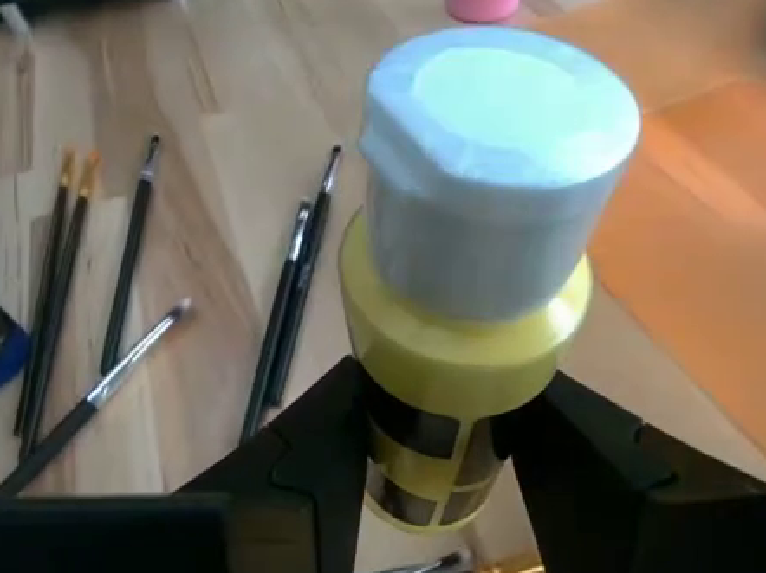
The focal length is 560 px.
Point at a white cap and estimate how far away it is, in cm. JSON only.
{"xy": [501, 135], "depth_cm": 5.0}
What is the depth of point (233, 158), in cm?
28.5
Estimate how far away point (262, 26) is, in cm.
36.8
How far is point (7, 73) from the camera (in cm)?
34.4
